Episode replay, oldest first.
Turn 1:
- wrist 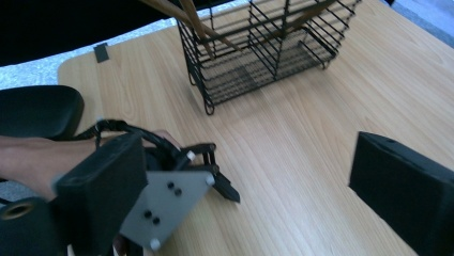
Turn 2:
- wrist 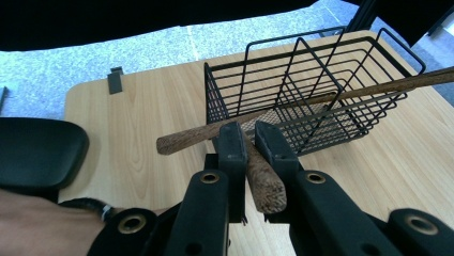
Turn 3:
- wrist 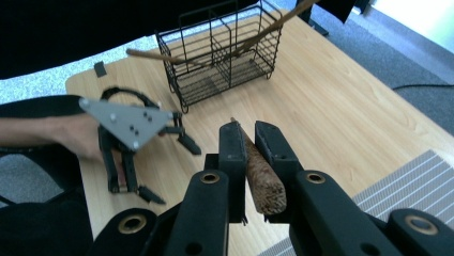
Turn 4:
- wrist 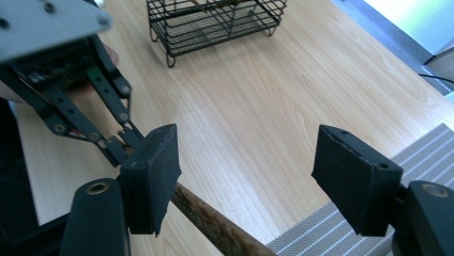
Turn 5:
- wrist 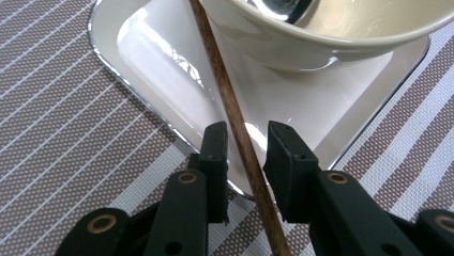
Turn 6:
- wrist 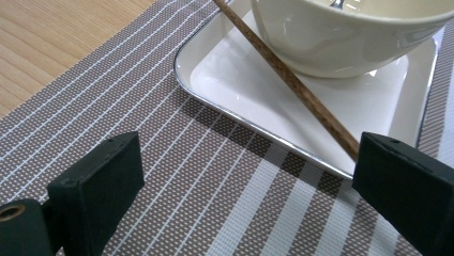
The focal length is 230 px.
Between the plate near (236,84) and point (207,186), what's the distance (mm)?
74 millimeters
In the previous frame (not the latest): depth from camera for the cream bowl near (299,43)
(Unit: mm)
77 millimeters
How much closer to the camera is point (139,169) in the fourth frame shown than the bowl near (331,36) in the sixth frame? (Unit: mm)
46 millimeters
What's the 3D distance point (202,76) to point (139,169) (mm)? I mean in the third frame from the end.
300 millimeters
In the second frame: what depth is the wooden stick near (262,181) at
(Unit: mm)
72 millimeters
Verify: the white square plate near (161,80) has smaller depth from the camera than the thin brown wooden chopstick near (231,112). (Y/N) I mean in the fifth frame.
N
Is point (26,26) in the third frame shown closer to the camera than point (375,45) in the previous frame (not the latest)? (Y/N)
N
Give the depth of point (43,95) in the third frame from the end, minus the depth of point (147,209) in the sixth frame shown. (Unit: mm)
43 millimeters
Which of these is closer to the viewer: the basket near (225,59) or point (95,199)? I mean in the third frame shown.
point (95,199)
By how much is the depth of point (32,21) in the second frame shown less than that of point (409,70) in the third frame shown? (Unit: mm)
453 millimeters
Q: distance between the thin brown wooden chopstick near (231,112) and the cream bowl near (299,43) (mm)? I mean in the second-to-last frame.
40 millimeters
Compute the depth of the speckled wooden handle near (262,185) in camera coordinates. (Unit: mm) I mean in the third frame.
70 millimeters
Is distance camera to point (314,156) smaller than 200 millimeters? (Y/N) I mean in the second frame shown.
N
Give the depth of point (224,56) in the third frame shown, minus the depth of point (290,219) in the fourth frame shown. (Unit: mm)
217 millimeters
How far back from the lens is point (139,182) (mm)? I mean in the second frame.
298 millimeters
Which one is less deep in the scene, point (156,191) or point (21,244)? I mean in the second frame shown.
point (21,244)
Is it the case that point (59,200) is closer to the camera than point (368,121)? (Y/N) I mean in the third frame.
N
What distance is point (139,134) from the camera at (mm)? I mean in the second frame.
336 millimeters
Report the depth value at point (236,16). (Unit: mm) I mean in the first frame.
445 millimeters
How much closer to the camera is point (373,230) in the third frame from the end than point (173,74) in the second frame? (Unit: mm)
325 millimeters
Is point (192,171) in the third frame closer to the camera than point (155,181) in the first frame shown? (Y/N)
N
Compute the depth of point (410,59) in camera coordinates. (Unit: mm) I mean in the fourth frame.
1466 millimeters
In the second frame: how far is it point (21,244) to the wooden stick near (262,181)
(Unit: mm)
222 millimeters
